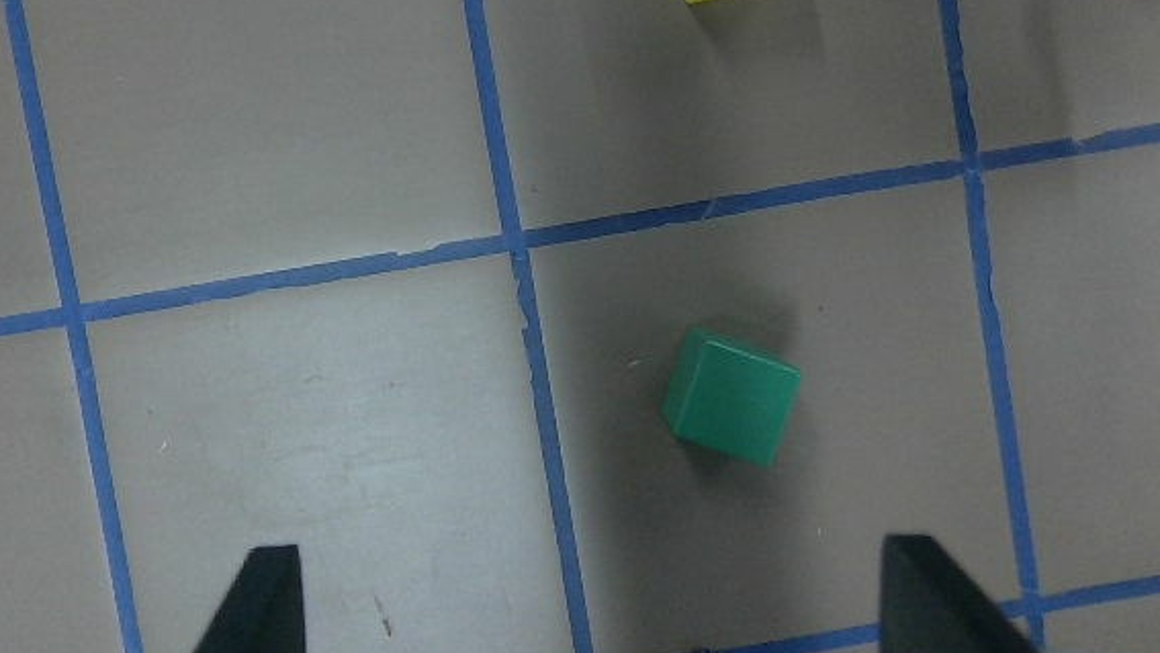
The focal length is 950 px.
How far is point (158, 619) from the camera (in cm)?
51.2
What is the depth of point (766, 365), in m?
0.449
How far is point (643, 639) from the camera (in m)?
0.509
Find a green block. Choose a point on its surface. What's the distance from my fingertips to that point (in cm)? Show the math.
Where the fingertips would meet: at (584, 561), depth ~ 16.0 cm
Green block: at (731, 396), depth ~ 45.0 cm
Forward = object depth - fingertip depth = 45.0 - 16.0 = 29.0 cm
Right of the fingertips ~ 9.2 cm
Down from the fingertips ~ 2.6 cm
Total distance = sqrt(forward**2 + right**2 + down**2) = sqrt(29.0**2 + 9.2**2 + 2.6**2) = 30.5 cm
